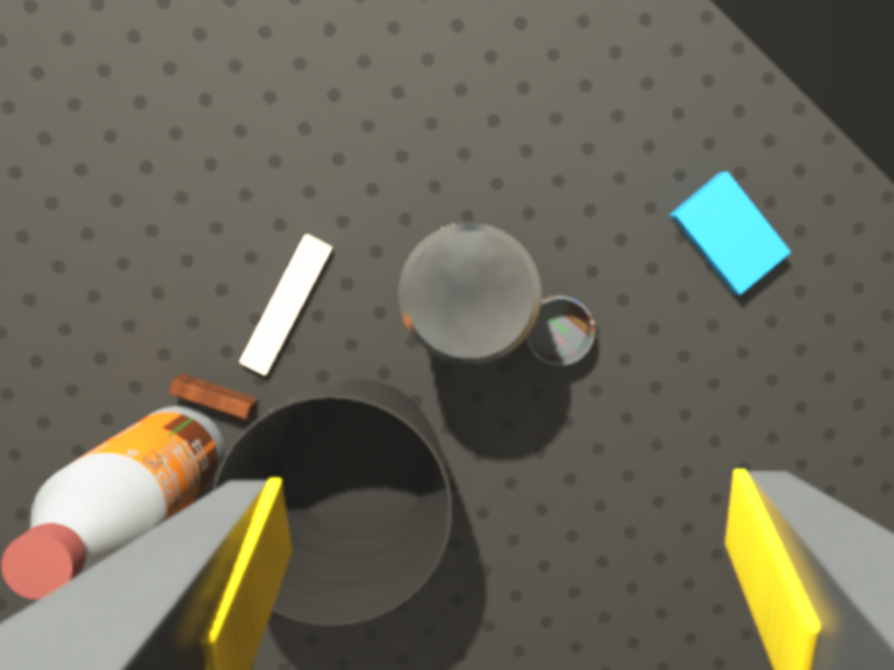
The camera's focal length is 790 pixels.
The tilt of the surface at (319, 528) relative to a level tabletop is 78°.
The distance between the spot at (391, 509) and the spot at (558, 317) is 7 in.
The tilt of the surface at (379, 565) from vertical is 8°.
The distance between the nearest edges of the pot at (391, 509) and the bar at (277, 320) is 1 in.
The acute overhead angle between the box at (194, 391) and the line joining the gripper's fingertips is 21°.
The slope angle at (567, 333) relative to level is 0°.
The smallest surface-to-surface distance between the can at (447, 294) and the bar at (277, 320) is 2 in.
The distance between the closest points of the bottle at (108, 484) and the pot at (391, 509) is 1 in.
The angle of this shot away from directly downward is 9°.
